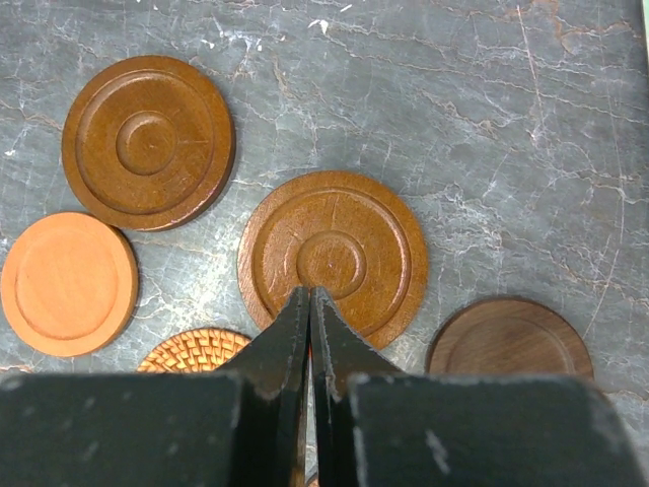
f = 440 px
I want a half-size crop that includes the dark brown coaster @ [505, 337]. Which half do I discard, right or left? -> left
Would the dark brown coaster @ [505, 337] be right of centre in a horizontally flipped copy of this image? -> no
Which half of the photo should I crop off to keep the orange coaster @ [70, 268], right or left? -> right
